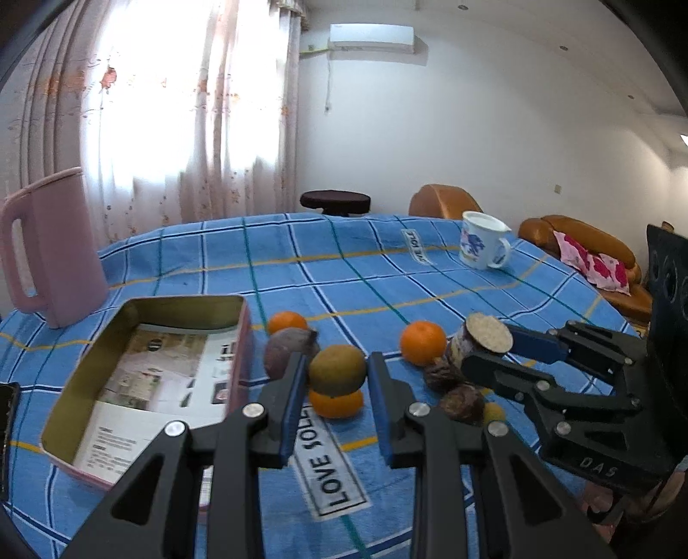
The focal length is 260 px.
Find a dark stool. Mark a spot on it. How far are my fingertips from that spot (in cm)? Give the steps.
Where the fingertips would meet: pixel (335, 362), depth ≈ 13.1 cm
Dark stool: pixel (335, 202), depth ≈ 204.7 cm
Forward = object depth - fingertip depth = 204.7 - 13.1 = 191.6 cm
Right of the fingertips ≈ -0.6 cm
Down from the fingertips ≈ -77.7 cm
Straight-line distance = √(forward² + right² + down²) = √(191.6² + (-0.6)² + (-77.7)²) = 206.8 cm
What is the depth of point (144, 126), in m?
0.737
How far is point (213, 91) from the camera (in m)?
1.019
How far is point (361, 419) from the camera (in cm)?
18.7
